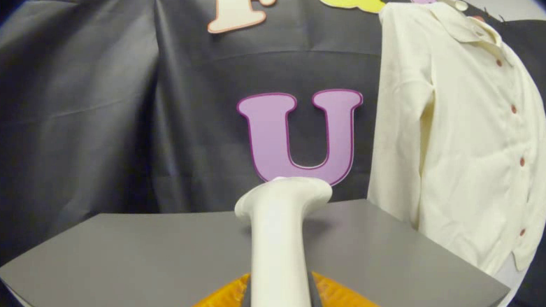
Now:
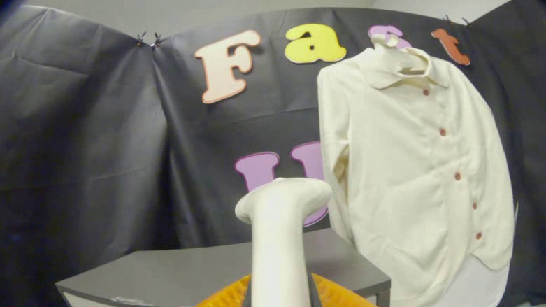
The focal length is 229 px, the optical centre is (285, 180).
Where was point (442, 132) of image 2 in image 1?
[513, 109]
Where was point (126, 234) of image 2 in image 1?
[88, 189]
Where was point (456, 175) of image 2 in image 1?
[521, 161]
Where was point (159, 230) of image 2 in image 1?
[130, 183]
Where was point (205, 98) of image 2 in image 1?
[211, 28]
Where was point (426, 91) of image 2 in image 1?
[499, 62]
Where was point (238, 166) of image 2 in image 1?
[242, 106]
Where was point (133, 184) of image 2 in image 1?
[103, 123]
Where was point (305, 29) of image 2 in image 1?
out of view
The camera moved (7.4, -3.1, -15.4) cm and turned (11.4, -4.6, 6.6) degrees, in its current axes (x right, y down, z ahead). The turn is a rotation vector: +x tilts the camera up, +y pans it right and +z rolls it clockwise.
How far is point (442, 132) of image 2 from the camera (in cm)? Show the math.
In image 1: (513, 109)
Lens distortion: too large to triangulate
Estimated depth ≈ 37.1 cm
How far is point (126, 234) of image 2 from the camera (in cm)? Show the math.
In image 1: (88, 189)
Lens distortion: too large to triangulate
Estimated depth ≈ 50.4 cm
